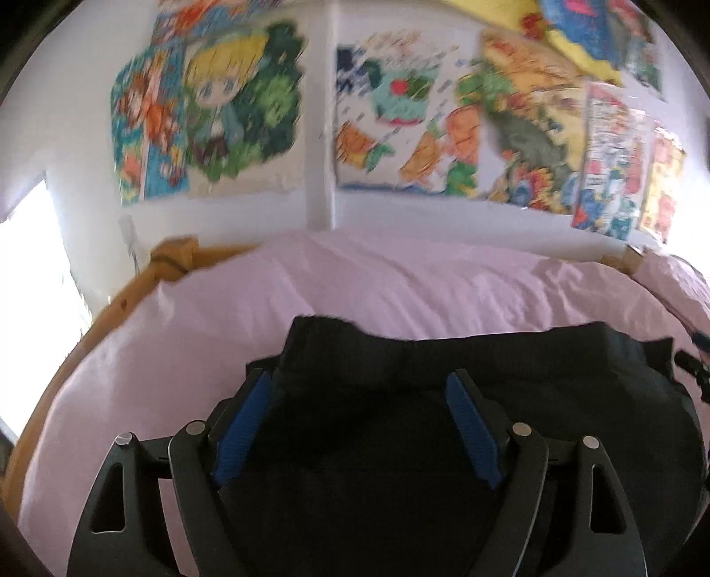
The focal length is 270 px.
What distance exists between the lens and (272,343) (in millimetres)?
251

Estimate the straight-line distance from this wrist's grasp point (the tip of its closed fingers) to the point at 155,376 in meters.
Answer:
0.19

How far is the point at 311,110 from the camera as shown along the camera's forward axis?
1.248 ft

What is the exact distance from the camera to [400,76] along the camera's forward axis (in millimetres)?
341

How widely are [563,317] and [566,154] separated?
35.0cm

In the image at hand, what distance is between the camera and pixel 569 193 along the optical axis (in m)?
0.43

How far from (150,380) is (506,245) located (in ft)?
2.08

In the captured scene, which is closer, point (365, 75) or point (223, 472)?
point (223, 472)

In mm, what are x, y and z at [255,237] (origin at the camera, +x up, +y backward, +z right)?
(125, -520, -204)

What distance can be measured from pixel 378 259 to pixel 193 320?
0.25 metres

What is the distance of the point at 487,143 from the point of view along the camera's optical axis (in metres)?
0.40

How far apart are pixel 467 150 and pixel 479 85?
0.447 feet

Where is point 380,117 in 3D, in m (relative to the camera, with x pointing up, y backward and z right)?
(0.305, -0.384, 0.042)

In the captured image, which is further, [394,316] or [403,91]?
[403,91]

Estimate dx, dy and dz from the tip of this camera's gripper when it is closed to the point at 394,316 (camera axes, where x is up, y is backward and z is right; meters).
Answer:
(0.015, -0.172, 0.044)

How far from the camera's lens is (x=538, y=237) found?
0.50 m

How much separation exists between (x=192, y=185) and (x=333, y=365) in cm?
50.0

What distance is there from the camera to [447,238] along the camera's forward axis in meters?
0.51

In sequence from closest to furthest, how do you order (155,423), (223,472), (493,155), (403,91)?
(223,472), (155,423), (403,91), (493,155)

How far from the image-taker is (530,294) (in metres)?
0.37

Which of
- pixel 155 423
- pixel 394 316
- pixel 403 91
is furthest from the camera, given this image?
pixel 403 91

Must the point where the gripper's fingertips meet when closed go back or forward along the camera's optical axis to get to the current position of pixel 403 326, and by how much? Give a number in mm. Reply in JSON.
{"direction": "forward", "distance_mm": 168}

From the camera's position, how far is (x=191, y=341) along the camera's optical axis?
231 mm

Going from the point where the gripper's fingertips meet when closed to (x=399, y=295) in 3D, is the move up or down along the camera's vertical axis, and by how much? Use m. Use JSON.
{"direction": "up", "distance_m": 0.039}

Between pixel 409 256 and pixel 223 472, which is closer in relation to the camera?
pixel 223 472

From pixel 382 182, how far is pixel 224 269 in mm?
300

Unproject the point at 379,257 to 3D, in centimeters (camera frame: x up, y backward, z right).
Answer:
(5.6, -36.8, 3.3)
